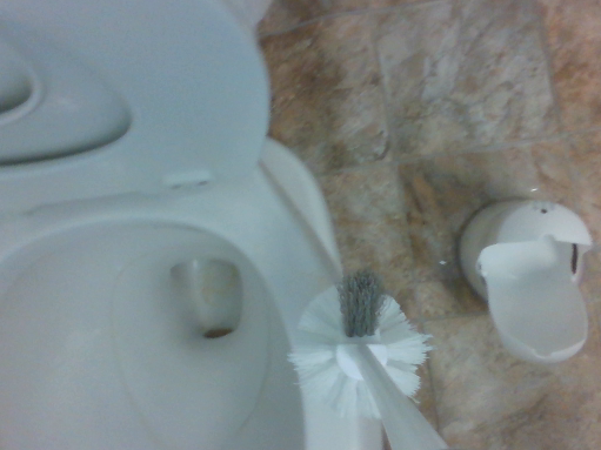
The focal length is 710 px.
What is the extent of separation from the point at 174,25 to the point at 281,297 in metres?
0.258

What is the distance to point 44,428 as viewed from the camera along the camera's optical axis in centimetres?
63.5

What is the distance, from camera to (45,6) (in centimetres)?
28.5

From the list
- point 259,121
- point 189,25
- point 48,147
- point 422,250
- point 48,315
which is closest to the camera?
point 189,25

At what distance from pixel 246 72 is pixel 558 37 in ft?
2.090

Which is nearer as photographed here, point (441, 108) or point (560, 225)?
point (560, 225)

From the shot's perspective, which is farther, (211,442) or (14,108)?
(211,442)

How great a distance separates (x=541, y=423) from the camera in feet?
2.704

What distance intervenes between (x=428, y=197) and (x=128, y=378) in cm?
41.1

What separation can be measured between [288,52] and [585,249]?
1.430 feet

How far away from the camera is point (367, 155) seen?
89.2cm

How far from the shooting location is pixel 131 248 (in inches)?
27.38

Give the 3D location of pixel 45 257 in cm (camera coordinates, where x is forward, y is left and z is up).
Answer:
(61.4, 22.0, -2.8)

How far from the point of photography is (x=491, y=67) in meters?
0.875

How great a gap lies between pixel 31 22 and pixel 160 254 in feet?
1.483

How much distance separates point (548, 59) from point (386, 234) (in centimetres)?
28.5

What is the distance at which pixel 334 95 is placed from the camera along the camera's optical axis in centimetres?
90.5

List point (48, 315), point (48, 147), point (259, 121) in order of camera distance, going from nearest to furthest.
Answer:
point (259, 121), point (48, 147), point (48, 315)

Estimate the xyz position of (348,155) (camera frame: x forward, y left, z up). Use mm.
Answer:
(896, -61, 87)

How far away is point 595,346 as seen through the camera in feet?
2.699

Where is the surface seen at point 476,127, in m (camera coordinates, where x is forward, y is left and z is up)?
(0.873, -0.215, 0.119)

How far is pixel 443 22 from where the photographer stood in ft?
2.919

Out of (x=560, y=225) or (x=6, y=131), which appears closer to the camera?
(x=6, y=131)
